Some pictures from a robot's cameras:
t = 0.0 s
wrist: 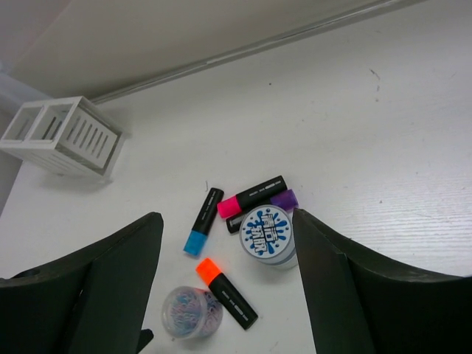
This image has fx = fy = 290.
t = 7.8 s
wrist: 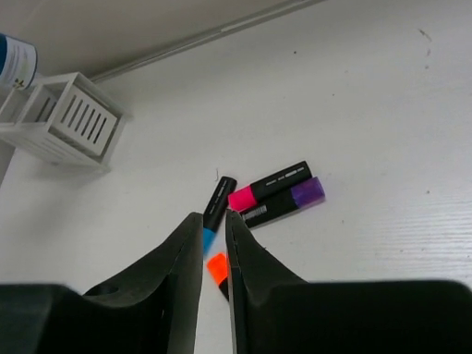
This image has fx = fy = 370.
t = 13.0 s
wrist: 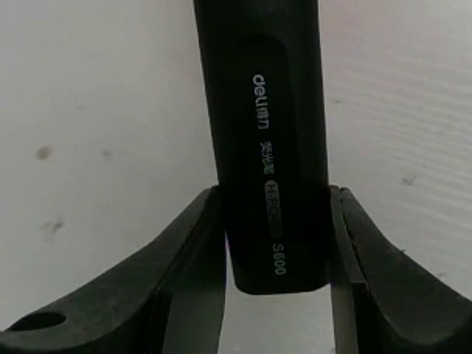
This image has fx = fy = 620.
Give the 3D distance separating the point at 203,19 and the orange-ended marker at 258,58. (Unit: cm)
1.5 centimetres
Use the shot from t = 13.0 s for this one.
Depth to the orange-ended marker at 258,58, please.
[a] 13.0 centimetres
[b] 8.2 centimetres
a
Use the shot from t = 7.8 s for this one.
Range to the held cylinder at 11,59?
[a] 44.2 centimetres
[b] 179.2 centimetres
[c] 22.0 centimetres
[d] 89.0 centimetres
a
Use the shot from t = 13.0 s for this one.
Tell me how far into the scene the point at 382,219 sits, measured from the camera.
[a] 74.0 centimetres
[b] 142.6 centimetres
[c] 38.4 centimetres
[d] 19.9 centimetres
d
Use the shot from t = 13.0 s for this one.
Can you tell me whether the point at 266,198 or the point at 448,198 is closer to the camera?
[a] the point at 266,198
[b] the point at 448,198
a
